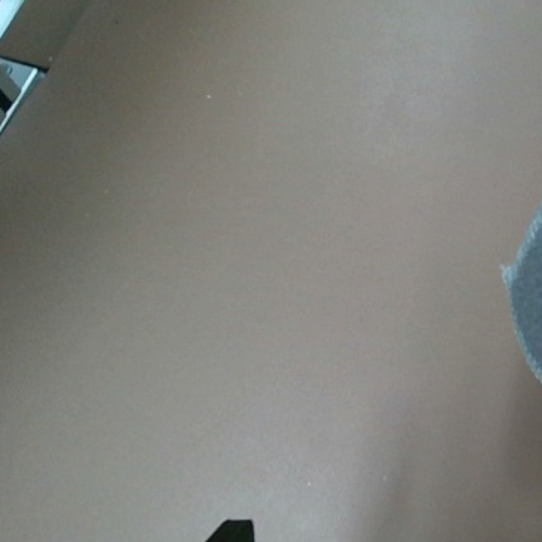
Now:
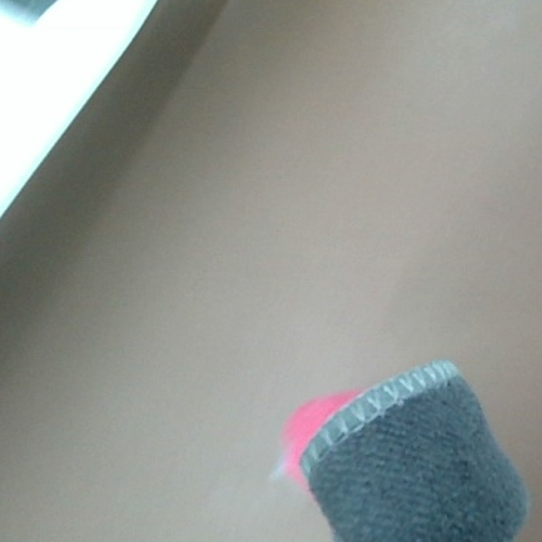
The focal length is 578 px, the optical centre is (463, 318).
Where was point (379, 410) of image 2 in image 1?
moved
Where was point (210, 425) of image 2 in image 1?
out of view
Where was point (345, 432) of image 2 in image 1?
moved
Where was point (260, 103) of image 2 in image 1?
[23, 364]
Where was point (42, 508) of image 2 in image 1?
out of view
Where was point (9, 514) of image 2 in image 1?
out of view
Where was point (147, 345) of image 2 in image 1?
out of view
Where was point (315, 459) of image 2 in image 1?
moved
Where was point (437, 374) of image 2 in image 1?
moved
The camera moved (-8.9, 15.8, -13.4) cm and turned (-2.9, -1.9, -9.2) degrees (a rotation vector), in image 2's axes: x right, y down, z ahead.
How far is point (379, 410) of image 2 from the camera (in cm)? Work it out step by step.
Same point in image 1: it moved, so can't triangulate
Depth ≈ 11.9 cm
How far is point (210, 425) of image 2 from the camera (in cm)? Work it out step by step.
Same point in image 1: out of view, so can't triangulate
Depth ≈ 43.1 cm
